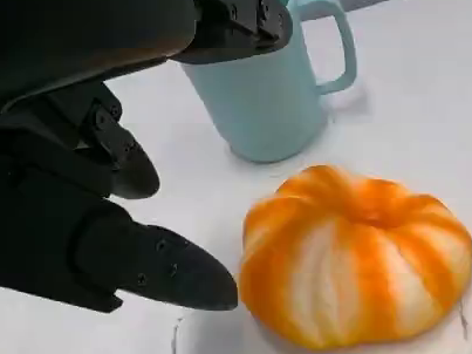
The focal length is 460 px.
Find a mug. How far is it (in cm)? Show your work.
Position in the image: (260, 96)
Edges: (218, 130), (345, 15)
Size in the image = sqrt((345 - 218)**2 + (130 - 15)**2) = 171 px
True size ~ 10.7 cm
Depth = focal length * true size / size in the image = 460 * 10.7 / 171 = 28.8 cm
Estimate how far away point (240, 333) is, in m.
0.240
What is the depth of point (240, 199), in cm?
31.3
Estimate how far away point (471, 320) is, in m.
0.199
